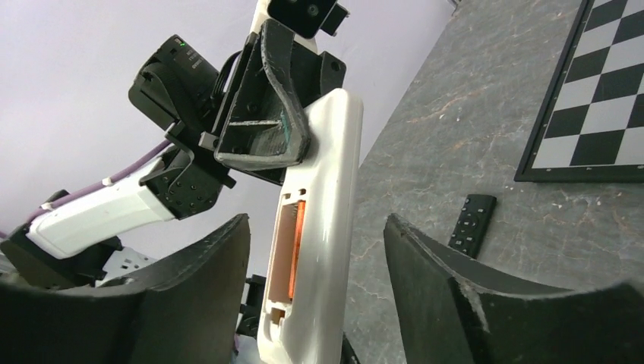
sensor-to-spot at pixel (x=161, y=70) distance: 26cm.
sensor-to-spot at pixel (x=477, y=218) distance: 38cm.
sensor-to-spot at pixel (x=574, y=54) distance: 37cm.
sensor-to-spot at pixel (x=501, y=279) distance: 8cm.
sensor-to-spot at pixel (x=392, y=268) distance: 13cm.
sensor-to-spot at pixel (x=497, y=189) distance: 39cm.
3D dist the spot at pixel (x=501, y=279) to the spot at pixel (x=161, y=70): 28cm.
the spot at pixel (x=477, y=218) ↔ the spot at pixel (x=265, y=306) distance: 31cm.
